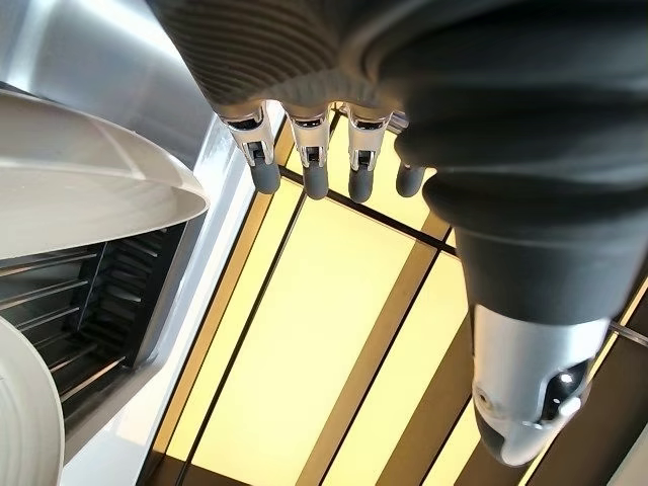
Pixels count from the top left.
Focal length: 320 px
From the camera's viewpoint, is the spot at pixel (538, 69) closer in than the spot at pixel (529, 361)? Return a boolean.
True
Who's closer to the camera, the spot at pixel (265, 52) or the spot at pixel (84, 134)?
The spot at pixel (265, 52).
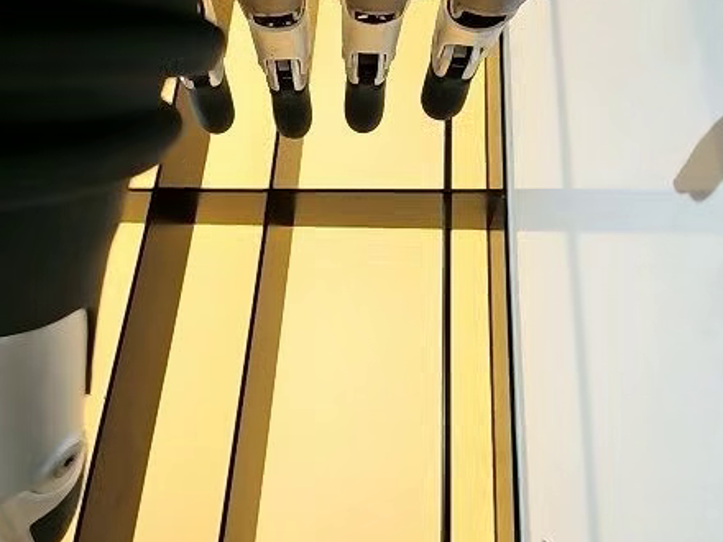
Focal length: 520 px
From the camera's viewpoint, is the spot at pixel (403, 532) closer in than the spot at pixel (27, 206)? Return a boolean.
False
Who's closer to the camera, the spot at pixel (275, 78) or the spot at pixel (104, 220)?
The spot at pixel (104, 220).
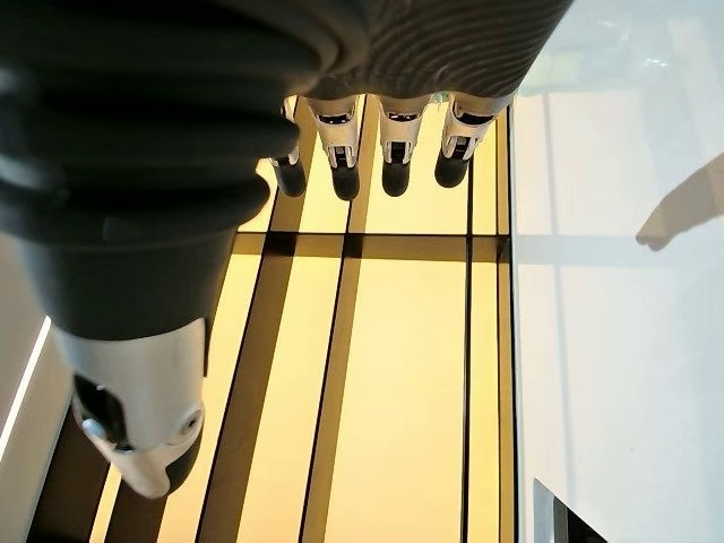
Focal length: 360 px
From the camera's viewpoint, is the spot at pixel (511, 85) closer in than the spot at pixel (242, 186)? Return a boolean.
False
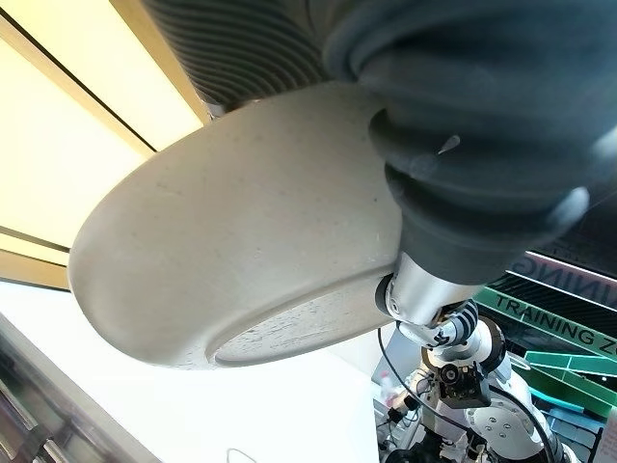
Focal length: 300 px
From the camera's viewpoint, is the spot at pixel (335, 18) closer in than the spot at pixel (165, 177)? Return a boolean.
True
